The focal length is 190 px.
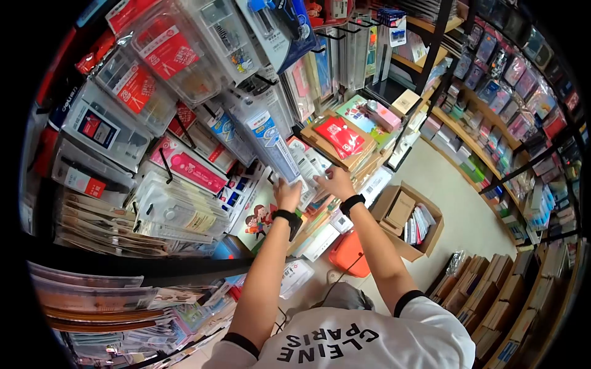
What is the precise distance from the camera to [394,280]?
1.066ft

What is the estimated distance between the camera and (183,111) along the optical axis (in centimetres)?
23.9

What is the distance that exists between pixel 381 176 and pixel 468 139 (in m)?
0.859

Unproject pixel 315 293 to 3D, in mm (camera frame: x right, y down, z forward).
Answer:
(52, 717, 1235)

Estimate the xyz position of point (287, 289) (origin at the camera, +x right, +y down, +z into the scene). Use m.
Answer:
(-0.133, 0.613, 1.103)

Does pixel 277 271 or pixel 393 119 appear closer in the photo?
pixel 277 271

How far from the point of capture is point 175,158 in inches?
9.83

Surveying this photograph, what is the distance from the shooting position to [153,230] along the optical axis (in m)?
0.215

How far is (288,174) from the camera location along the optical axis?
40.1 cm

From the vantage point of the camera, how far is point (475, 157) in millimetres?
1150

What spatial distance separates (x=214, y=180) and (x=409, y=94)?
2.438 feet

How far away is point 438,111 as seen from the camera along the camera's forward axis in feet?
3.766

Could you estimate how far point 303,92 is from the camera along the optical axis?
0.387 meters

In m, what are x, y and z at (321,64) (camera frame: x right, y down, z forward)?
(0.032, -0.313, 0.376)

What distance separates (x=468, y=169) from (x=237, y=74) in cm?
184.0

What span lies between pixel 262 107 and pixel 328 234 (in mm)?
1046

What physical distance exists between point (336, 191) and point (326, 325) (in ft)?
0.982

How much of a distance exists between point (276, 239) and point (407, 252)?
103.9 centimetres

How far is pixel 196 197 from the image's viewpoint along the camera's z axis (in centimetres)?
30.5
